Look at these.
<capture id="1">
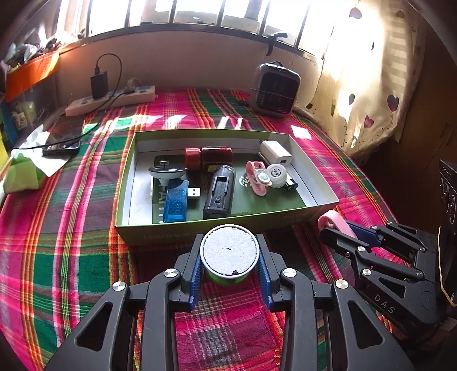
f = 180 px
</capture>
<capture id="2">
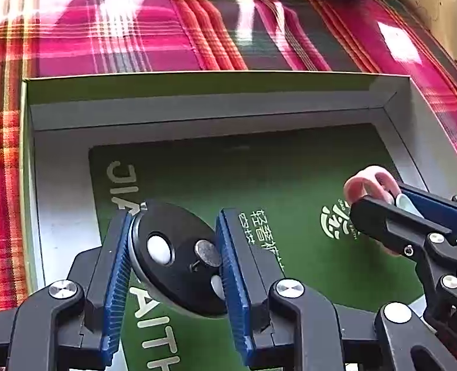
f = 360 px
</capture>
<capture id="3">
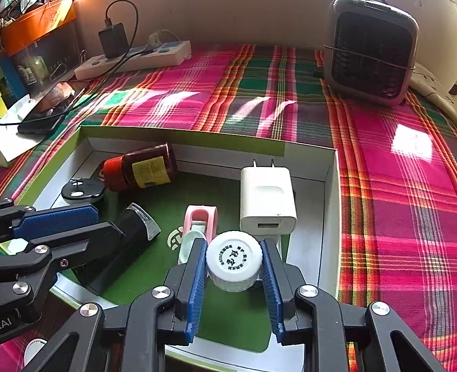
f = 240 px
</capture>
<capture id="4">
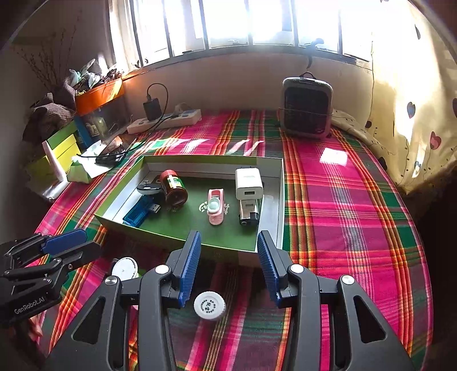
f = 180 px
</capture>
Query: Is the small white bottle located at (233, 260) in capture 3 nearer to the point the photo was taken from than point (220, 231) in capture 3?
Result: yes
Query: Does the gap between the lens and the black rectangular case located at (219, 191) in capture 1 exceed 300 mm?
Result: no
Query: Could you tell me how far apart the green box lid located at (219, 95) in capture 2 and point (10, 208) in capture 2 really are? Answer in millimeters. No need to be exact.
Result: 112 mm
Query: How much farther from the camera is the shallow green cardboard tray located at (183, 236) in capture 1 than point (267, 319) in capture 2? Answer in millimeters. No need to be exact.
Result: 71 mm
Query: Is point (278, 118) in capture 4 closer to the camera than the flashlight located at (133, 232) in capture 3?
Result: no
